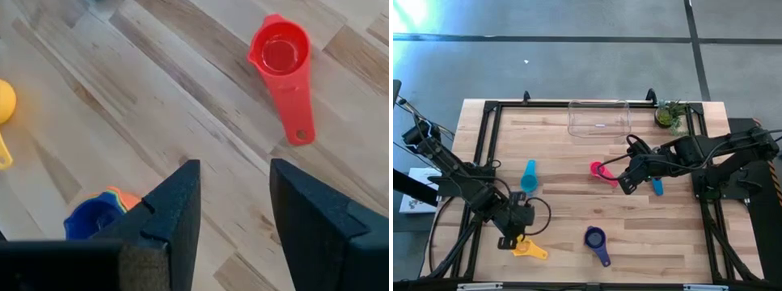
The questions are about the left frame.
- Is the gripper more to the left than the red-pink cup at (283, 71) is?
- yes
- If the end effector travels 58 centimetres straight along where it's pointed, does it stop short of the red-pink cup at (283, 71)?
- no
